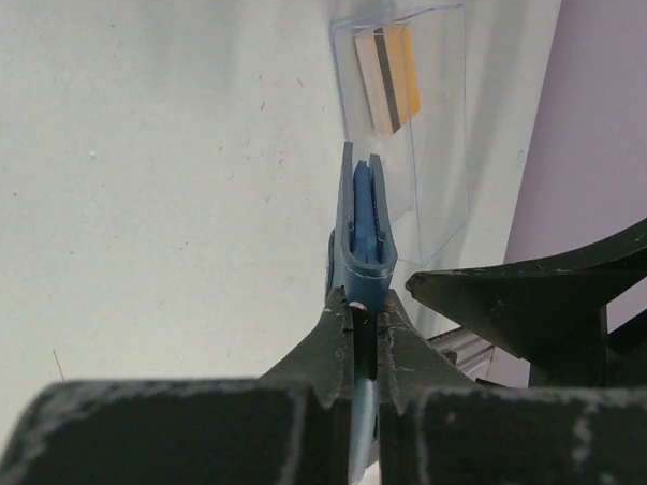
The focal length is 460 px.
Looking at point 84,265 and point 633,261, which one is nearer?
point 633,261

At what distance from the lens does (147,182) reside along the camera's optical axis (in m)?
0.258

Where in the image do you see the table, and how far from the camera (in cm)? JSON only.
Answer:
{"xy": [131, 146], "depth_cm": 24.7}

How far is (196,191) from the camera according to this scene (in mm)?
282

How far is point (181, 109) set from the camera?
0.263m

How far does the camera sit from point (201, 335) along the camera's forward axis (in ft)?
1.015

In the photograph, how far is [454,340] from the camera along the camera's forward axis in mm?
662

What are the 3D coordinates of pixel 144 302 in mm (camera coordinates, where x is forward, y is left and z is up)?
(272, 100, -34)

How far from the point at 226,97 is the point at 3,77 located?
111 mm

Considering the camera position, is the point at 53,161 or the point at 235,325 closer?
the point at 53,161

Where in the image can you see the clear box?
(432, 114)

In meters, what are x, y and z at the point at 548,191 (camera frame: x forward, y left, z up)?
(0.766, -0.393, 0.089)

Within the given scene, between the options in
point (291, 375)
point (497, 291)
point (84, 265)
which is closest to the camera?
point (291, 375)

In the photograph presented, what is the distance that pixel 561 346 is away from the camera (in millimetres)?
211

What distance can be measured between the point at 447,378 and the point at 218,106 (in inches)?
9.48

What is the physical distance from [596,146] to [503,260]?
0.811 feet

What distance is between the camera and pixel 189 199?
0.280 meters

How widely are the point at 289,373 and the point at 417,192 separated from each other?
0.426m

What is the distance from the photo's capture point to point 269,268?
343 millimetres
